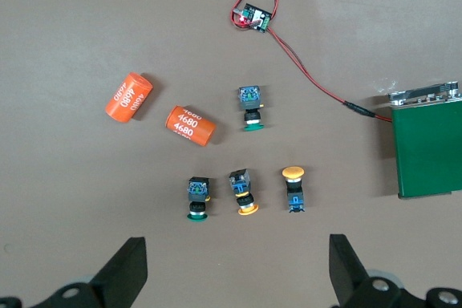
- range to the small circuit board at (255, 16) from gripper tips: 17.7 in
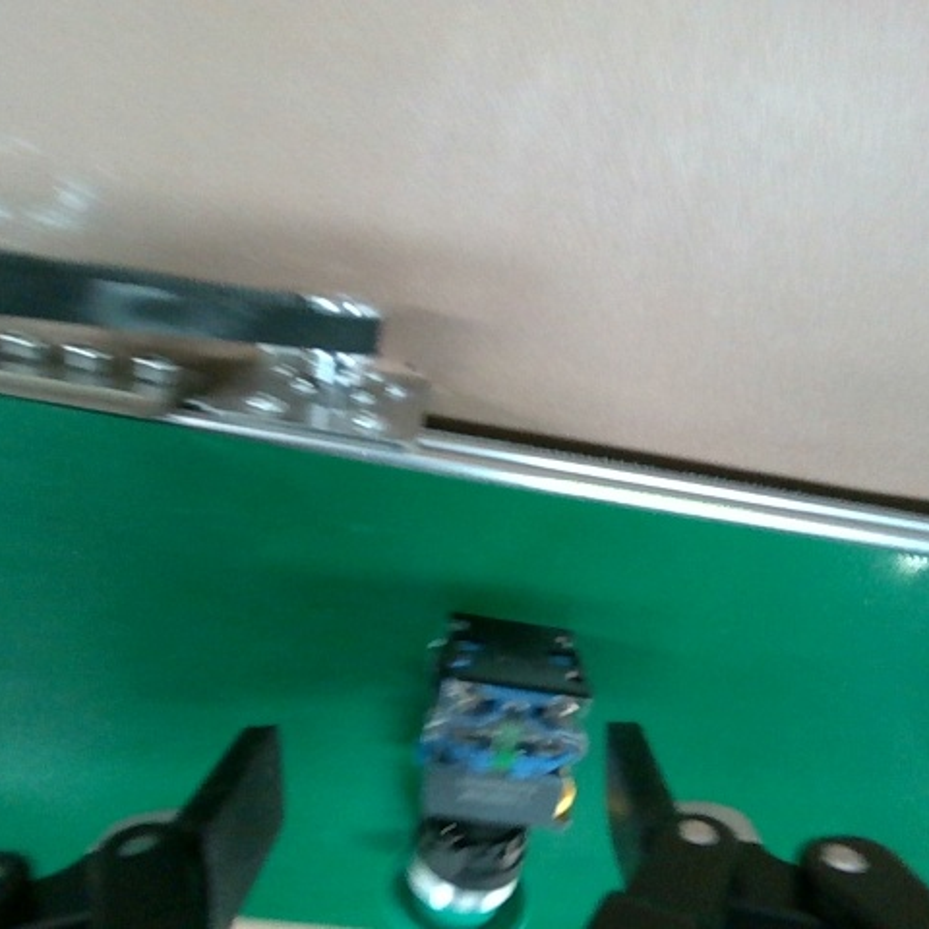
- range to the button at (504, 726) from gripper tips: 0.6 in
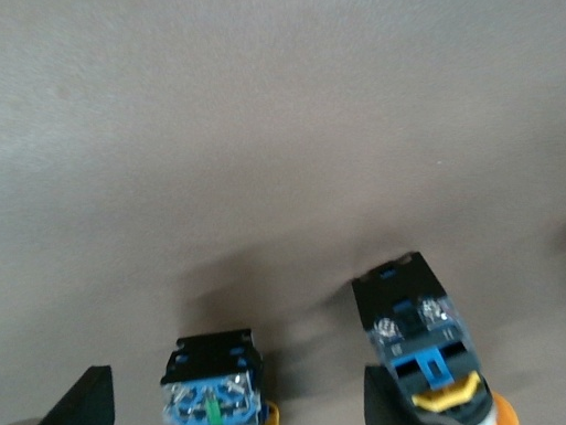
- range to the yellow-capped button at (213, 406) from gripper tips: 0.6 in
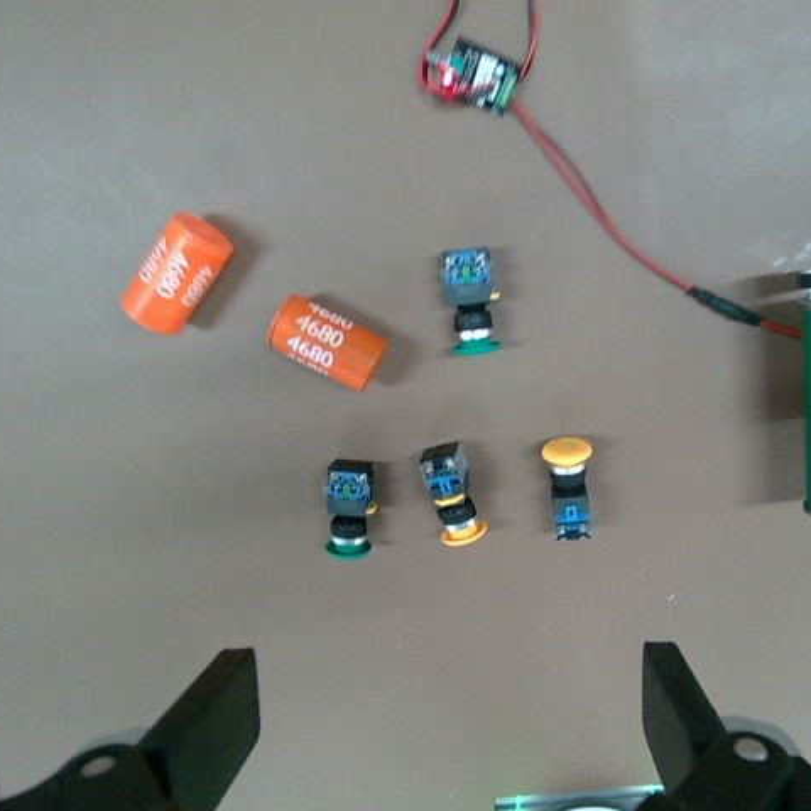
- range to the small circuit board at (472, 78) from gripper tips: 16.3 in
